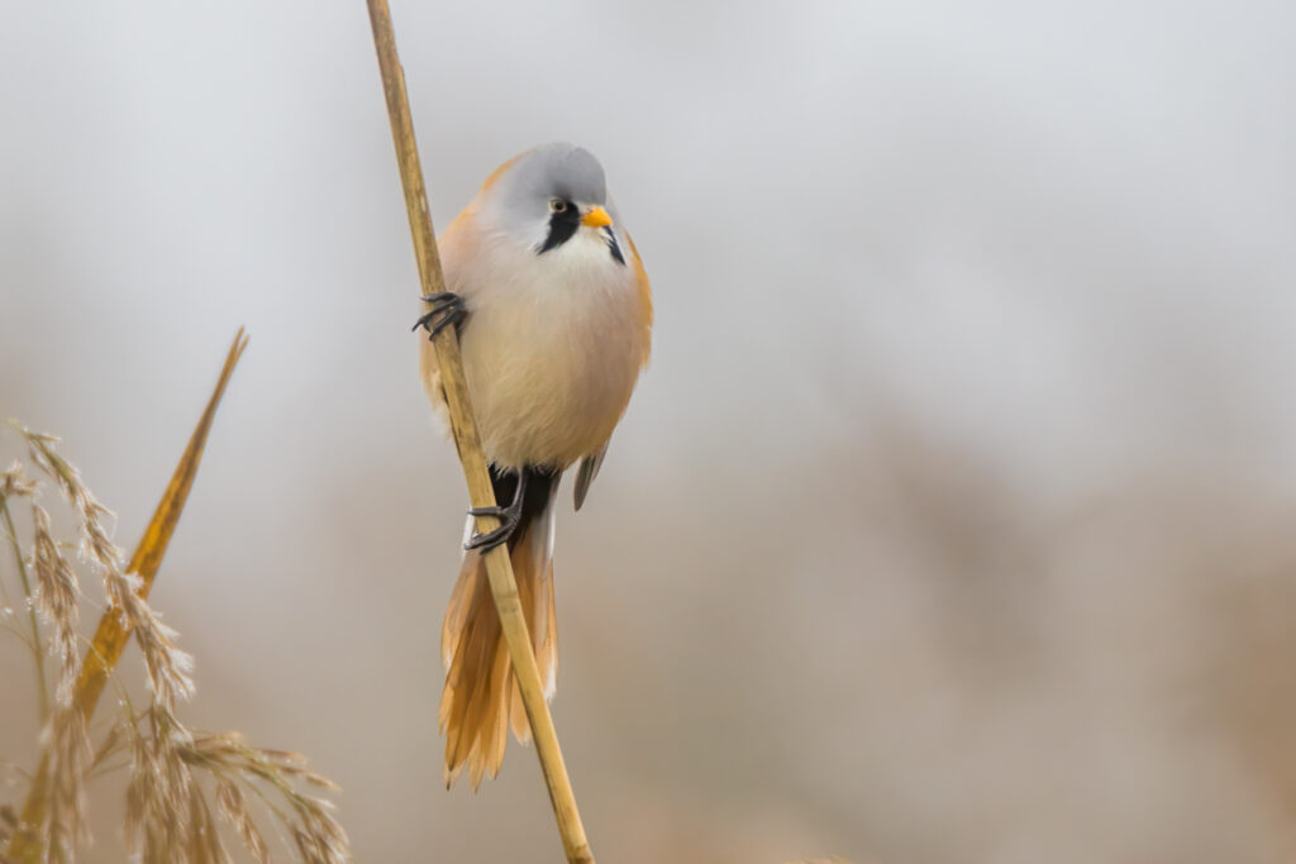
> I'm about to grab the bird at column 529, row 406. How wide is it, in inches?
about 1.6 in
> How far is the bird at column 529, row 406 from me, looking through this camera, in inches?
about 14.5 in
